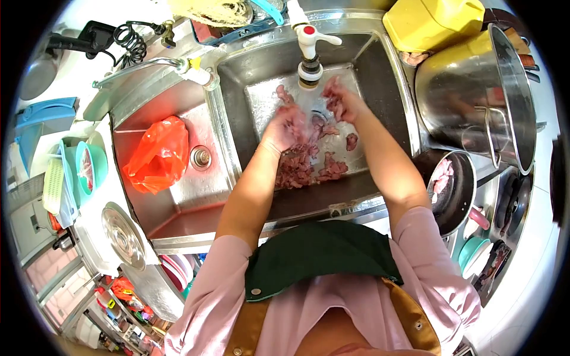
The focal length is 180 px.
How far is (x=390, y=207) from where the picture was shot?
0.31 m

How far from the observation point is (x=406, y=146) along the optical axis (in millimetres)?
429

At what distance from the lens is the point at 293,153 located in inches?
27.09

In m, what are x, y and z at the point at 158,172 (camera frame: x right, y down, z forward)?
(-0.591, -0.042, 0.690)

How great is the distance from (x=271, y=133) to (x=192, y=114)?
1.629 feet

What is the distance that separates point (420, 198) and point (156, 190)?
0.69 m

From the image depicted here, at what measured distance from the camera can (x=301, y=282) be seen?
0.22m

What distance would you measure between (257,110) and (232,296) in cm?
63.2

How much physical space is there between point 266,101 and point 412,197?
1.948 ft

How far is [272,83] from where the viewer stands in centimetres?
63.6

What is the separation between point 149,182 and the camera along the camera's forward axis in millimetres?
445

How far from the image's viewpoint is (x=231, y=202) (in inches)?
13.33

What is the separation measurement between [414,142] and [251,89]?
0.60 meters

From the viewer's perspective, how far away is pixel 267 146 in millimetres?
411

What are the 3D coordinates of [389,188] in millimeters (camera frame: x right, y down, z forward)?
(195, 14, 310)

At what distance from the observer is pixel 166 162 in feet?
2.36

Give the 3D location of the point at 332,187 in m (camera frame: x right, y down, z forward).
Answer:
(0.175, 0.024, 0.699)
